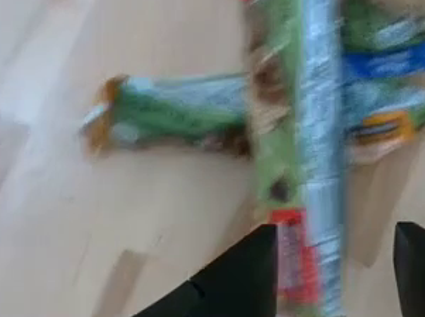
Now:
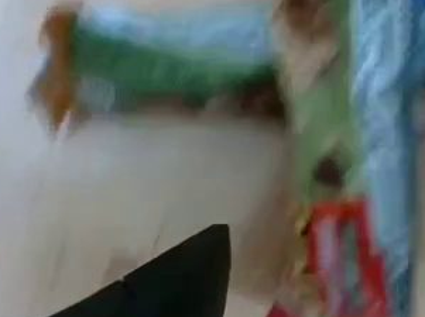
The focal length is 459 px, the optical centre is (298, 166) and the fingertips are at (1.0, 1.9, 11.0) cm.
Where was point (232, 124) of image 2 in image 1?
[214, 157]
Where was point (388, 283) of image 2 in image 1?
[319, 270]
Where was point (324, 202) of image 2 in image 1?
[275, 212]
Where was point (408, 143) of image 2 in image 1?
[339, 173]
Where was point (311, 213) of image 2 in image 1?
[267, 220]
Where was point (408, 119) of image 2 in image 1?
[340, 157]
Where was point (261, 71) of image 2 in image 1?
[238, 121]
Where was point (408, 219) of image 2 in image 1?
[338, 225]
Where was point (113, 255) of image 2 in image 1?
[122, 254]
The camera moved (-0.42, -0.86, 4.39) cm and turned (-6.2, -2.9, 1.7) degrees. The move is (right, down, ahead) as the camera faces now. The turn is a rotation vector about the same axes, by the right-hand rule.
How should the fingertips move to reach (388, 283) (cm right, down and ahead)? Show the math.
Same point in image 1: (319, 270)
Lens distortion: small
With the camera's turn undone = (319, 270) rotated by (6.2, 2.9, -1.7) degrees = (344, 218)
Parallax in y = 218 - 283 = -65 px
Pixels from centre = 218 - 166 = 52 px
Depth = (focal length × move down - pixels from centre × move ahead) / parallax = (459 × (-0.86) - 52 × 4.39) / (-65) = (-394.74 - 228.28) / (-65) = -623.02 / (-65) = 9.6 cm
Right of the camera = (x - centre x) × depth / focal length = (388 - 298) × 9.6 / 459 = 1.9 cm
Down from the camera = (y - centre y) × depth / focal length = (283 - 166) × 9.6 / 459 = 2.4 cm
From the fingertips = (right, down, depth) - fingertips = (1.9, 2.4, 9.6) - (1.0, 1.9, 11.0) = (0.9, 0.5, -1.4) cm
Would the fingertips close on that exact spot? yes
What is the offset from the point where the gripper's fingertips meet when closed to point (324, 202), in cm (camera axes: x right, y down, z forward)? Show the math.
Same point in image 1: (275, 212)
Lens distortion: small
With the camera's turn undone = (275, 212) rotated by (6.2, 2.9, -1.7) degrees = (299, 162)
Parallax in y = 162 - 202 = -40 px
Pixels from centre = 162 - 166 = -4 px
Depth = (focal length × move down - pixels from centre × move ahead) / parallax = (459 × (-0.86) - (-4) × 4.39) / (-40) = (-394.74 - (-17.56)) / (-40) = -377.18 / (-40) = 9.4 cm
Right of the camera = (x - centre x) × depth / focal length = (324 - 298) × 9.4 / 459 = 0.5 cm
Down from the camera = (y - centre y) × depth / focal length = (202 - 166) × 9.4 / 459 = 0.7 cm
From the fingertips = (right, down, depth) - fingertips = (0.5, 0.7, 9.4) - (1.0, 1.9, 11.0) = (-0.5, -1.2, -1.6) cm
Would the fingertips close on that exact spot? maybe
